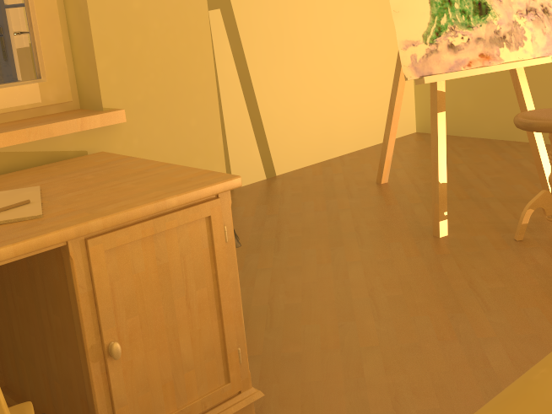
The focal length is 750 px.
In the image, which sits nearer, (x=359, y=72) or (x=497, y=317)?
(x=497, y=317)

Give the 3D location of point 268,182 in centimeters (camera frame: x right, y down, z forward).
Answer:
(-4, -16, 472)

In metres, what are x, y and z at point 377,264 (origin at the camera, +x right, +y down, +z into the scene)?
(0.43, 0.24, 3.19)

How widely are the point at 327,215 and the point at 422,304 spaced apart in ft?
4.10

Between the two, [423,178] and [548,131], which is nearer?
[548,131]

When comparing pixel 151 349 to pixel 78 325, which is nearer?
pixel 78 325

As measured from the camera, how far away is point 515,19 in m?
3.54

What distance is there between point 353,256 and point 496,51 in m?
1.20

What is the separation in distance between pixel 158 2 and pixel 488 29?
5.65ft

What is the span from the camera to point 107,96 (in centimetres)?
239

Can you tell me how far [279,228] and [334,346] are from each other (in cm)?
134

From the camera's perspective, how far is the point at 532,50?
11.8ft

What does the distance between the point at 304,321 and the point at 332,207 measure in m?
1.42

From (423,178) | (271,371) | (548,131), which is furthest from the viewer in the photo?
(423,178)

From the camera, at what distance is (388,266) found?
3.16 m

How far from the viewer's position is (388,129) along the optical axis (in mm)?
4248

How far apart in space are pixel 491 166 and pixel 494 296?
199 cm

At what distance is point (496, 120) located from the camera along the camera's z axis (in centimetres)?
527

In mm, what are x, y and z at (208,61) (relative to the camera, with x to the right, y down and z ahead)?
(-239, -516, 2636)

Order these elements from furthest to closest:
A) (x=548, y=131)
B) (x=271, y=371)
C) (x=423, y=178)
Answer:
(x=423, y=178)
(x=548, y=131)
(x=271, y=371)

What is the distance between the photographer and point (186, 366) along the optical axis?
1887 millimetres

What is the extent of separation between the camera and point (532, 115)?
324cm

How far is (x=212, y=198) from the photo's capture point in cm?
187
